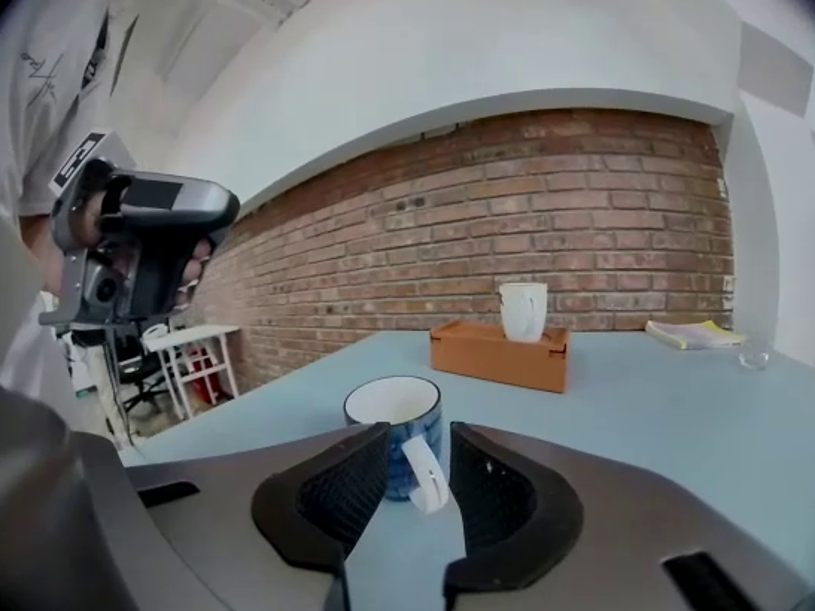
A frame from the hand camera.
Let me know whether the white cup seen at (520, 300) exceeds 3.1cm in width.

yes

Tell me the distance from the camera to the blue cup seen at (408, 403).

18.4cm

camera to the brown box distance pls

36.3cm

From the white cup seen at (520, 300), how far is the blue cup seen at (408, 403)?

22.9cm

